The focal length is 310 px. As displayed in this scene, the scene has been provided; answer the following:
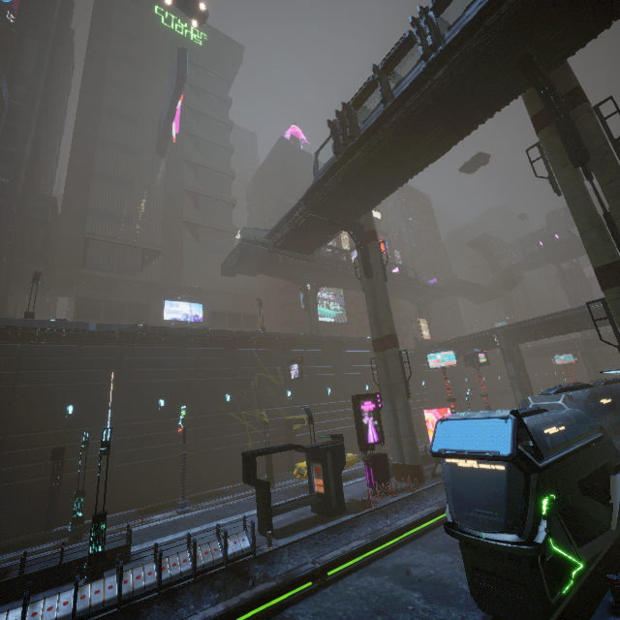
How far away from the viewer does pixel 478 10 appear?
45.6 ft

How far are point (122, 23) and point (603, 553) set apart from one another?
82925 mm

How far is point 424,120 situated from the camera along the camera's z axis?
57.2 feet

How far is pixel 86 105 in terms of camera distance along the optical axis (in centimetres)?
4831

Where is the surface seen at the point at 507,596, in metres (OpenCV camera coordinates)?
(5.12, 7.44, 8.05)

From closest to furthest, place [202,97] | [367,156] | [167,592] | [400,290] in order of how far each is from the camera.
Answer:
[167,592] → [367,156] → [400,290] → [202,97]

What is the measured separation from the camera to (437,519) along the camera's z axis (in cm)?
1672

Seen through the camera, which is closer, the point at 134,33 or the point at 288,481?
the point at 288,481

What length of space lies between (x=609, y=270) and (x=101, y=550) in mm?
23948

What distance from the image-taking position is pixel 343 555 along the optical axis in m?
12.9

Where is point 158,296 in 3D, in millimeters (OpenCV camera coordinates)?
(-20846, -1798, 42625)

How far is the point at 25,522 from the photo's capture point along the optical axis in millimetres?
19344

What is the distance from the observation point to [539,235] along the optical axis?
79.6 meters

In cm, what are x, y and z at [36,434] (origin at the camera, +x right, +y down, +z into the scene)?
(-1825, 830, 2067)

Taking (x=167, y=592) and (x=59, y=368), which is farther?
(x=59, y=368)

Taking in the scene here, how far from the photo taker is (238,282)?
50.7m

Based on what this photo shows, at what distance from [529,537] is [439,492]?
13502 millimetres

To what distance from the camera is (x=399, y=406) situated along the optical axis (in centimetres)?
2216

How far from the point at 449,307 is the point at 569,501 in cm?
7469

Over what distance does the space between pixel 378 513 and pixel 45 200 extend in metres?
52.3

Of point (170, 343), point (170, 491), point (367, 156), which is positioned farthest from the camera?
point (170, 343)

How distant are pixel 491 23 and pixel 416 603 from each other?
23.0m

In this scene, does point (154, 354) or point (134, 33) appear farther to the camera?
point (134, 33)
